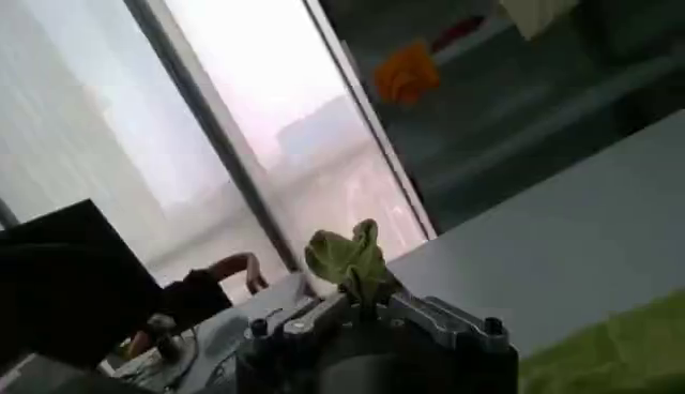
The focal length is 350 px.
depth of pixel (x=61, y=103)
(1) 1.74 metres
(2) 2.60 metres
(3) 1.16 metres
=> 1
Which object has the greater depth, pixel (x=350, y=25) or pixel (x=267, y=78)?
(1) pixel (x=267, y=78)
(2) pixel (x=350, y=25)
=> 1
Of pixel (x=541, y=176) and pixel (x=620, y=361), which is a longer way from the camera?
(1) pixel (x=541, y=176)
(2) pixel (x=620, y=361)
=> 1
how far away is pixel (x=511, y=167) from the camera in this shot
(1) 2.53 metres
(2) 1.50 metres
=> 2
